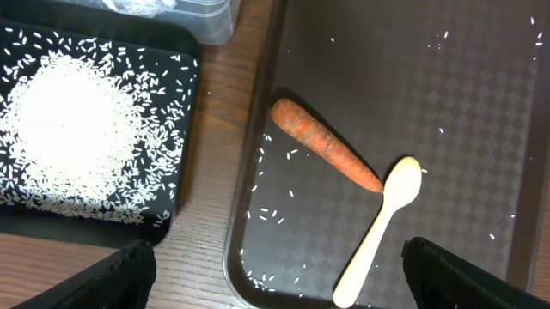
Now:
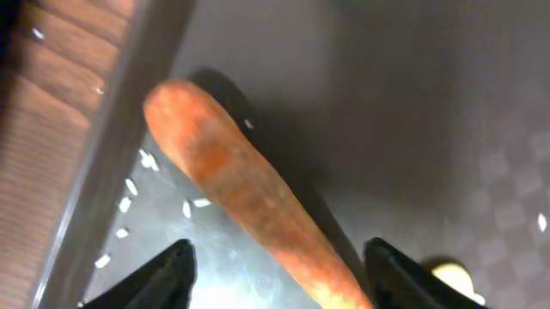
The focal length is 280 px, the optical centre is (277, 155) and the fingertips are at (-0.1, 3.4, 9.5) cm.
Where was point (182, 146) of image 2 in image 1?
[292, 121]
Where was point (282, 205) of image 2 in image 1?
[333, 138]
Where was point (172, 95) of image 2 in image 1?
[285, 103]
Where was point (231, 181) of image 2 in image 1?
[312, 131]
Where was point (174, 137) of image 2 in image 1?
[289, 118]
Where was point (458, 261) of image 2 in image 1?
[410, 155]
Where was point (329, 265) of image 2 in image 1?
[356, 160]
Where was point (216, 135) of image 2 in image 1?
[303, 115]
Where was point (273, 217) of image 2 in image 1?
[331, 143]
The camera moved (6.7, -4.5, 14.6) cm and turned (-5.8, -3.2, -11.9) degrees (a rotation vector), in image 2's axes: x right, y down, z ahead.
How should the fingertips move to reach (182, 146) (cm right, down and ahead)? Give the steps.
Same point in image 1: (292, 121)
Lens distortion: small
Without the rotation = (292, 121) rotated by (5.8, 3.2, 11.9) degrees = (318, 97)
Shift in x = 318 - 182 = 136 px
Pixels from centre = 318 - 277 = 41 px
Depth = (focal length * move right - pixels from centre * move ahead) / shift = (280 * 6.7 - 41 * 14.6) / 136 = (1876 - 598.6) / 136 = 1277.4 / 136 = 9.4 cm
Right of the camera = (x - centre x) * depth / focal length = (182 - 277) * 9.4 / 280 = -3.2 cm
Down from the camera = (y - centre y) * depth / focal length = (146 - 155) * 9.4 / 280 = -0.3 cm
From the fingertips = (right, down, depth) - fingertips = (-3.2, -0.3, 9.4) - (-0.1, 3.4, 9.5) = (-3.1, -3.7, -0.1) cm
Between the fingers? no
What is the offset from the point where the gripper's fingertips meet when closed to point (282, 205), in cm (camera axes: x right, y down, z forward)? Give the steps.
Same point in image 1: (333, 138)
Lens distortion: small
Without the rotation = (333, 138) rotated by (5.8, 3.2, 11.9) degrees = (355, 123)
Shift in y = 123 - 205 = -82 px
Pixels from centre = 123 - 155 = -32 px
Depth = (focal length * move down - pixels from centre * move ahead) / shift = (280 * (-4.5) - (-32) * 14.6) / (-82) = (-1260 - (-467.2)) / (-82) = -792.8 / (-82) = 9.7 cm
Right of the camera = (x - centre x) * depth / focal length = (282 - 277) * 9.7 / 280 = 0.2 cm
Down from the camera = (y - centre y) * depth / focal length = (205 - 155) * 9.7 / 280 = 1.7 cm
From the fingertips = (right, down, depth) - fingertips = (0.2, 1.7, 9.7) - (-0.1, 3.4, 9.5) = (0.3, -1.7, 0.2) cm
Between the fingers? maybe
